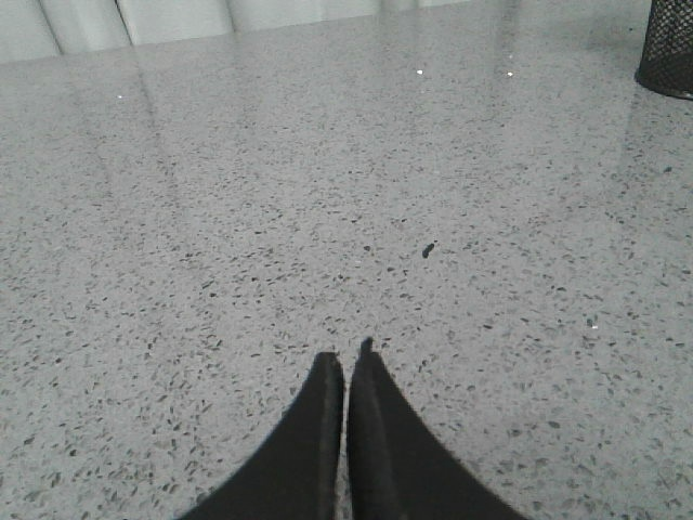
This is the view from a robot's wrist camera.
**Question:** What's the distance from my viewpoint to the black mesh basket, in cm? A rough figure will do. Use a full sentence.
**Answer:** The estimated depth of the black mesh basket from the camera is 32cm.

